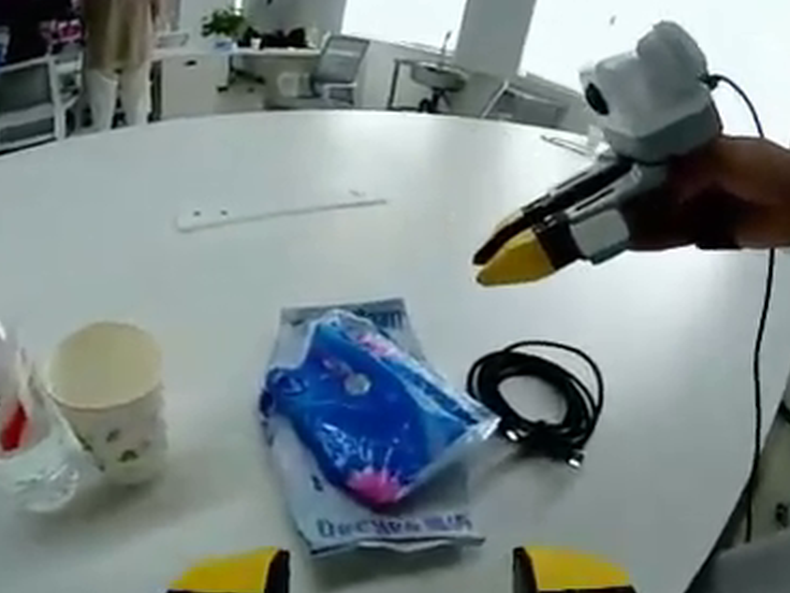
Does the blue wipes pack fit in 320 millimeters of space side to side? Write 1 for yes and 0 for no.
1
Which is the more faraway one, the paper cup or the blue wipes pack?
blue wipes pack
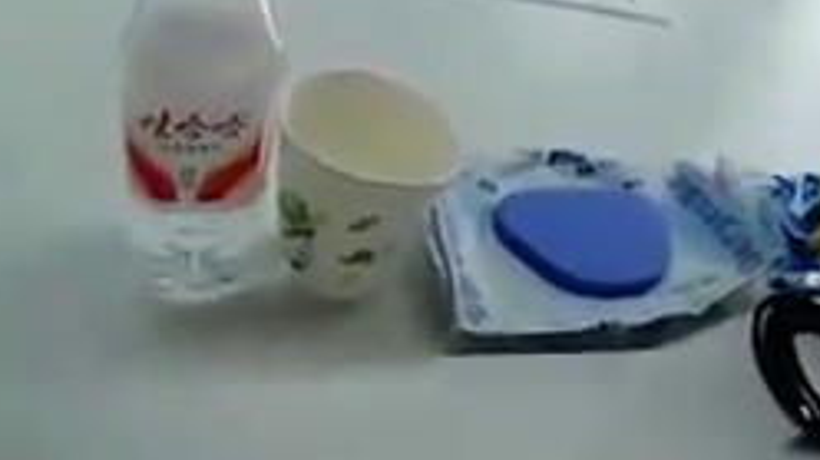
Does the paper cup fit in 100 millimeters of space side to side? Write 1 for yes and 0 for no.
1
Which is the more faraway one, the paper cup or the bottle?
paper cup
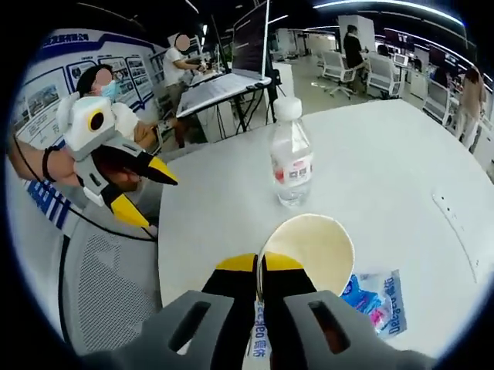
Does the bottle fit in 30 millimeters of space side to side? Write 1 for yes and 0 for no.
0
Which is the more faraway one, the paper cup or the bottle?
bottle
